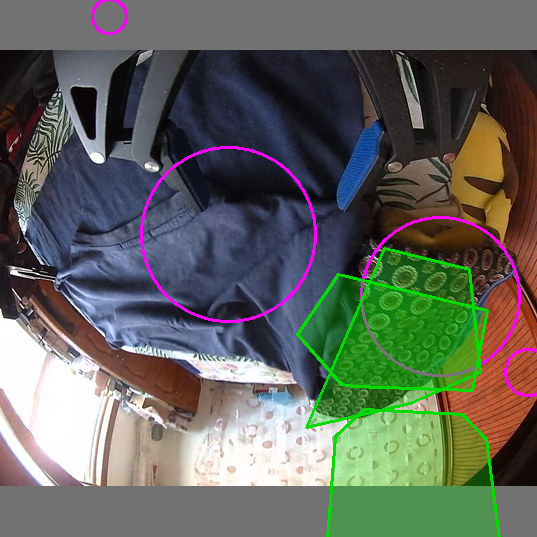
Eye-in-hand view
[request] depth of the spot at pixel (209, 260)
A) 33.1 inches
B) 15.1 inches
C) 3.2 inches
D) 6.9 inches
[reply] D) 6.9 inches
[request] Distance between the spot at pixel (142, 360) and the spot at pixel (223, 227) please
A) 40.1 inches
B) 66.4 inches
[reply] B) 66.4 inches
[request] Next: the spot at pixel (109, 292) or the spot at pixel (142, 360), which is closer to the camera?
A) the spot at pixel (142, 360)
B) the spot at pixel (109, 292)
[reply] B) the spot at pixel (109, 292)
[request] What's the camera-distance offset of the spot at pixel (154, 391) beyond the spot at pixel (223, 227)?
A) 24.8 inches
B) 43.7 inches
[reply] B) 43.7 inches
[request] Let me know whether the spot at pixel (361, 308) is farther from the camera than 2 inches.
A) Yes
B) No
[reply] A) Yes
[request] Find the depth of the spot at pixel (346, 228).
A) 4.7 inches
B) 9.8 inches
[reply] A) 4.7 inches
